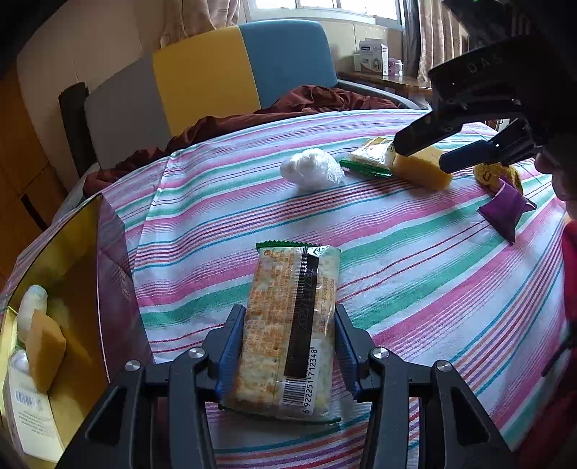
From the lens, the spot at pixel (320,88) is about 50.9 centimetres away.
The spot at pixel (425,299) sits 12.0 centimetres from the camera.
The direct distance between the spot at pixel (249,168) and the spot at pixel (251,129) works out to 16.1 centimetres.
